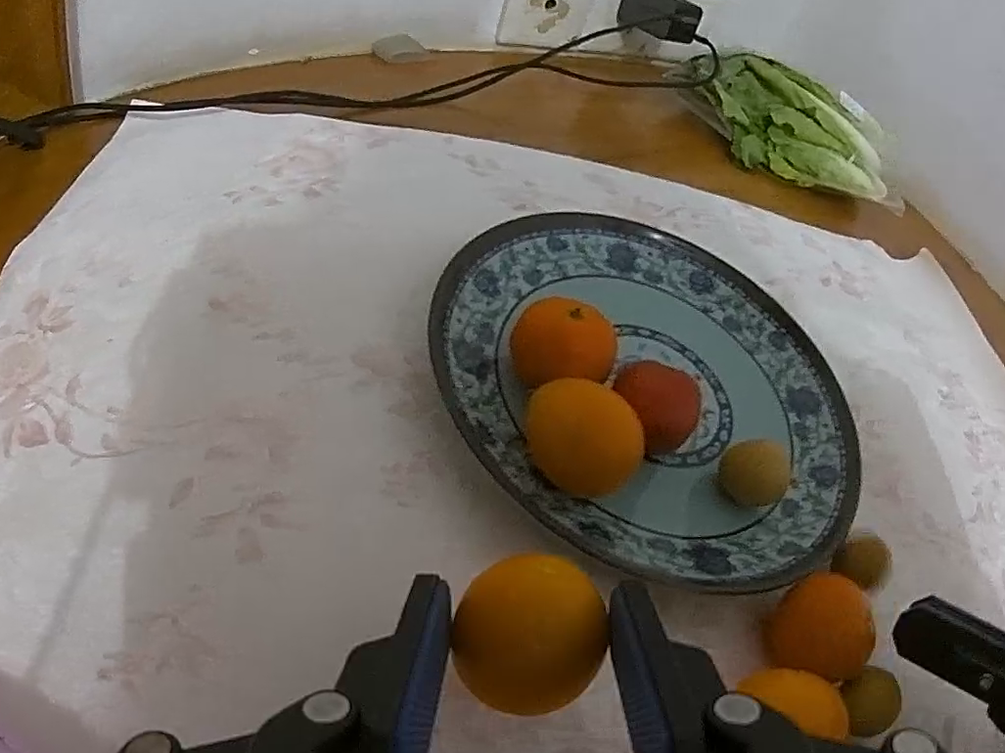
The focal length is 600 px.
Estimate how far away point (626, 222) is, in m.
0.26
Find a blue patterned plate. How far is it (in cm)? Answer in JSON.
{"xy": [682, 308], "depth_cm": 25.8}
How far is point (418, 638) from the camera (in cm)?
9.5
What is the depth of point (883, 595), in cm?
20.3
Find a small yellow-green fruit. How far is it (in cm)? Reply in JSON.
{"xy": [753, 471], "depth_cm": 18.9}
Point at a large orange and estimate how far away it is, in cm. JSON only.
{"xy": [562, 334], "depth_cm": 18.5}
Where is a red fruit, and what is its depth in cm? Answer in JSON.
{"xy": [665, 396], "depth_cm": 18.5}
